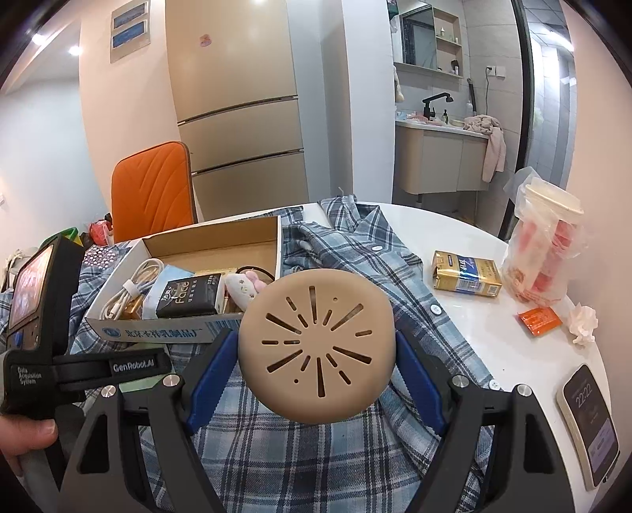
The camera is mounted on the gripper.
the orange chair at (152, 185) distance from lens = 46 centimetres
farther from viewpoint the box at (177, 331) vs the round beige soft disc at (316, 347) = the box
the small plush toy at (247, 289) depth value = 23 centimetres
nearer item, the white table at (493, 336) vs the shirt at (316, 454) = the shirt
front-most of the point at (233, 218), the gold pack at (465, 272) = the gold pack at (465, 272)
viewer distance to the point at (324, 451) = 13 centimetres
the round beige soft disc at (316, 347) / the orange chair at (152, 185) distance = 57 centimetres
